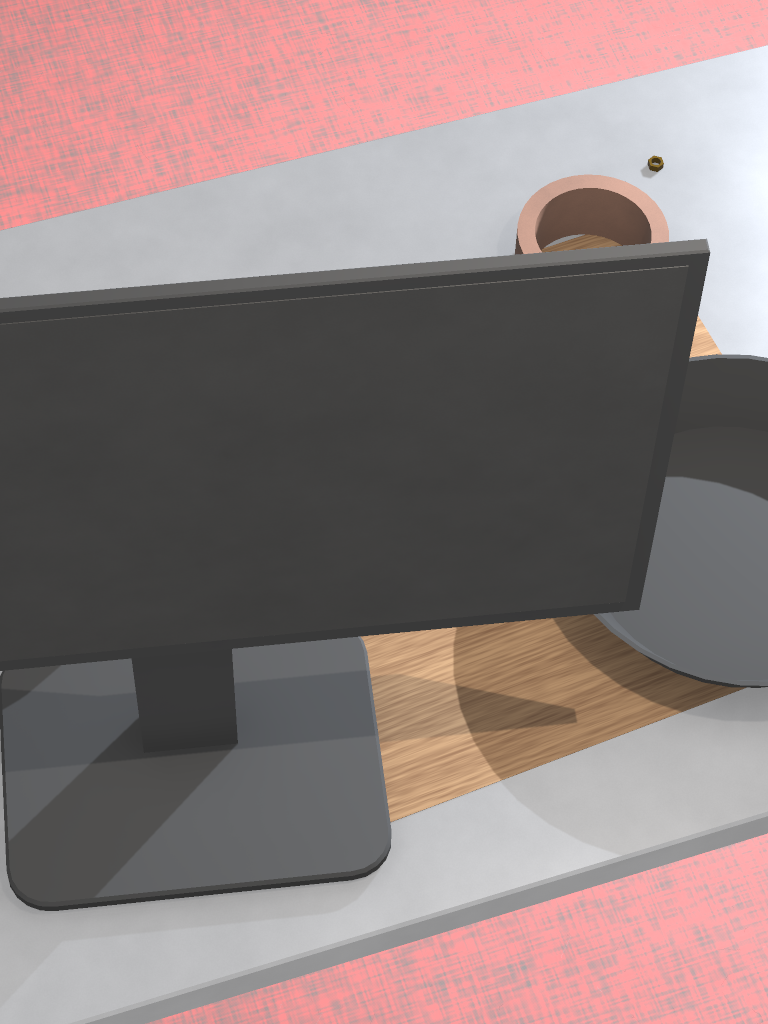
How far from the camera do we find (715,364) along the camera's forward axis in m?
1.599

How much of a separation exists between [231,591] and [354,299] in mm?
246

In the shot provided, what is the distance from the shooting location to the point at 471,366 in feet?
3.866

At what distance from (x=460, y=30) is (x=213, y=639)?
1.786 metres

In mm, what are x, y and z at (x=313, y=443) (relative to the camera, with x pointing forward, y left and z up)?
(1215, 34, 33)

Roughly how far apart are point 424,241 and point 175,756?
1.389 feet

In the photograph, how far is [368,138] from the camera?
9.576 ft

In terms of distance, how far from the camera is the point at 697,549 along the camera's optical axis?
61.70 inches

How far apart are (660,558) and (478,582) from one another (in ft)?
0.827

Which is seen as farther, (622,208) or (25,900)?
(622,208)

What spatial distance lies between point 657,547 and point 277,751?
0.275 metres

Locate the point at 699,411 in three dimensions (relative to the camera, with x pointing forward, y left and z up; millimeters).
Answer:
(1612, -201, 64)

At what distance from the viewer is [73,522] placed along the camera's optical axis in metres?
1.247

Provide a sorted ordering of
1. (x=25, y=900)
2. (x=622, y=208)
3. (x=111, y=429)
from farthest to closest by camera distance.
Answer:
(x=622, y=208), (x=25, y=900), (x=111, y=429)

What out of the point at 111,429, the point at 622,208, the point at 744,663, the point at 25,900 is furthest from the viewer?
the point at 622,208

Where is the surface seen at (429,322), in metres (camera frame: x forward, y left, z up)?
(1.146, -0.021, 0.086)

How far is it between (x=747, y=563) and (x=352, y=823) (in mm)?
303

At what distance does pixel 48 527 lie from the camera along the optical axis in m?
1.248

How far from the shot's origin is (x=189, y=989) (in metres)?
1.409

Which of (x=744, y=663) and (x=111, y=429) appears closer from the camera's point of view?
(x=111, y=429)

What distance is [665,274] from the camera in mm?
1138

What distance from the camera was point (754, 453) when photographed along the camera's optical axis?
1608 millimetres
